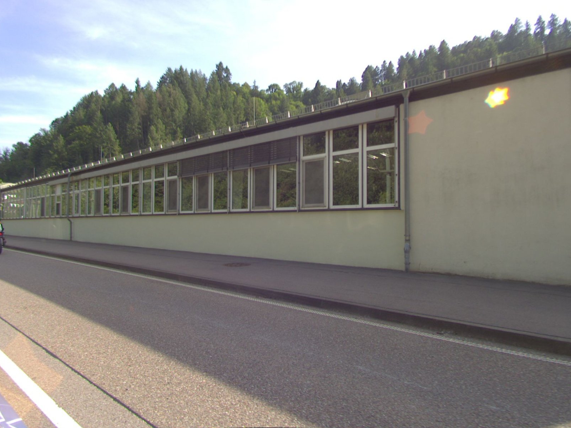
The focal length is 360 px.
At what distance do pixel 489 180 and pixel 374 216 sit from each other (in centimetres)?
259

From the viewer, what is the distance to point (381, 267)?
886cm

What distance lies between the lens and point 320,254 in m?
9.92

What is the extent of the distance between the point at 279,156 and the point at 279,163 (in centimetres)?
22

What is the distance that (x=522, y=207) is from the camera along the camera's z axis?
7067mm

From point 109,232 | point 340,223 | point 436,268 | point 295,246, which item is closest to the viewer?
point 436,268

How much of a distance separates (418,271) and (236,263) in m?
4.79

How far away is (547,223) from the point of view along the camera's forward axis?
22.4 feet

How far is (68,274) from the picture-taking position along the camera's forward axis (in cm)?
931

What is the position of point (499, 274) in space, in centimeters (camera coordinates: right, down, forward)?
(424, 116, 729)

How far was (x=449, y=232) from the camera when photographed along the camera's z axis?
25.8 ft

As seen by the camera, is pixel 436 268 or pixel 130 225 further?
pixel 130 225

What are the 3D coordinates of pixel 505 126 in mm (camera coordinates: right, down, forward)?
(4322, -1680, 7246)

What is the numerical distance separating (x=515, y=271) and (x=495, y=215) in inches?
42.7

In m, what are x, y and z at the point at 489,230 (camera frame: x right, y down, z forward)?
(4.11, 0.32, 7.39)

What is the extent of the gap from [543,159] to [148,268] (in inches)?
362

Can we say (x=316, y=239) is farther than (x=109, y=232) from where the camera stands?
No

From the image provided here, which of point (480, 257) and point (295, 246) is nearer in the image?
point (480, 257)

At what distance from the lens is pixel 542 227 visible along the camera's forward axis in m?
6.87

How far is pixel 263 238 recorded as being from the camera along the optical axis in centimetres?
1127

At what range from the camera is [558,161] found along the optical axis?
6732mm

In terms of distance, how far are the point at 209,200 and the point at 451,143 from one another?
8.16 meters

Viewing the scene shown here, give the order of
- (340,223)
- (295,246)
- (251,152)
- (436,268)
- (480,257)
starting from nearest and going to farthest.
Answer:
1. (480,257)
2. (436,268)
3. (340,223)
4. (295,246)
5. (251,152)
